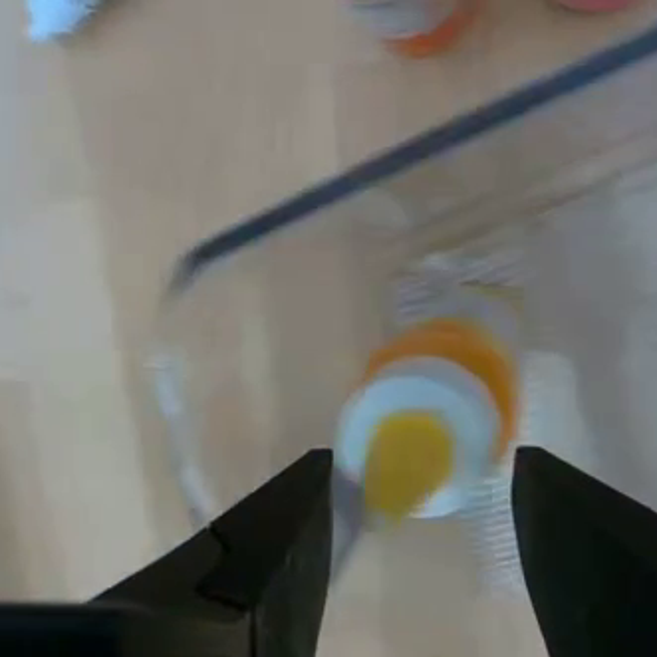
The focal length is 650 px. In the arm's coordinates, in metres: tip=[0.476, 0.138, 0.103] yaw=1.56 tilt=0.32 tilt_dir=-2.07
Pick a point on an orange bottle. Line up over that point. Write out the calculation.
Orange bottle: at (429, 413)
Spot straight below the gripper: (430, 476)
Error right in the picture ≈ -0.001 m
Error up in the picture ≈ 0.010 m
Picture right, in the arm's axes = (cos(yaw), sin(yaw)) = (cos(1.56), sin(1.56)) = (0.011, 1.000)
Picture up, in the arm's axes = (-sin(yaw), cos(yaw)) = (-1.000, 0.011)
Move = error right × picture right + error up × picture up = -0.001 × (0.011, 1.000) + 0.010 × (-1.000, 0.011) = (-0.010, -0.001) m
Goal = tip + move = (0.476, 0.138) + (-0.010, -0.001) = (0.466, 0.137) m
Length of the move = √((-0.010)² + (-0.001)²) = 0.010 m
Lined up to begin with (within 0.02 m)? 0.010 < 0.02, so yes
